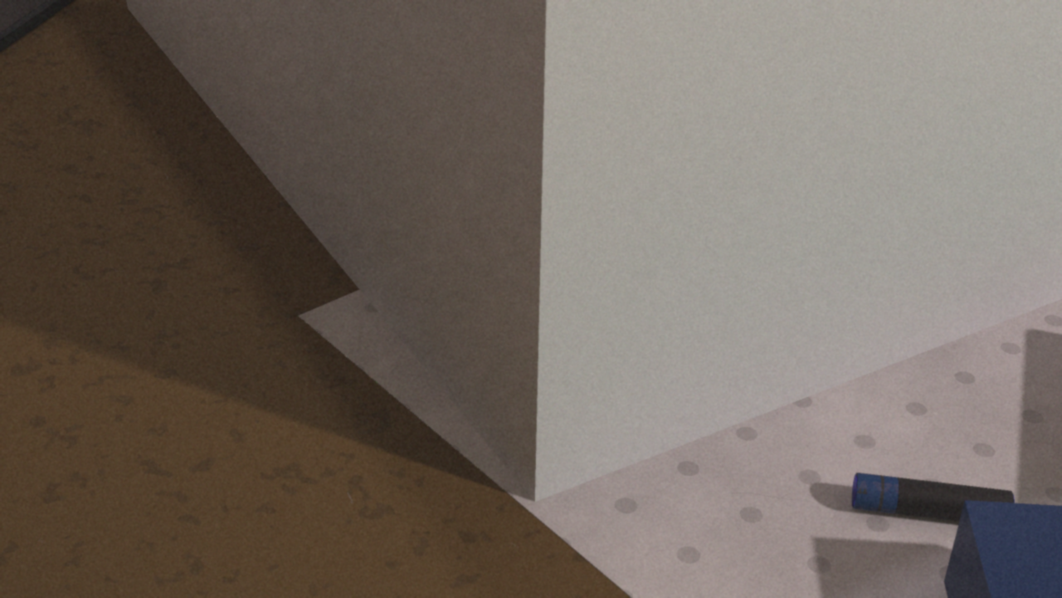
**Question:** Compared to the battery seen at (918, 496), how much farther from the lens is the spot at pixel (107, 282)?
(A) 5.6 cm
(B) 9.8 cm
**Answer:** B

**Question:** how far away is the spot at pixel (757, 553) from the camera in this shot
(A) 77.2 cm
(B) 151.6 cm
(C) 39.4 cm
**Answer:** C

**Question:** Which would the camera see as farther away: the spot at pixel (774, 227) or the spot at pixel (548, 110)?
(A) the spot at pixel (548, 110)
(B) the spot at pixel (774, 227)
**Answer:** B

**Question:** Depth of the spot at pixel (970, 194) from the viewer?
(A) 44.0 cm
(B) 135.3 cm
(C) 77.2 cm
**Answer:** A

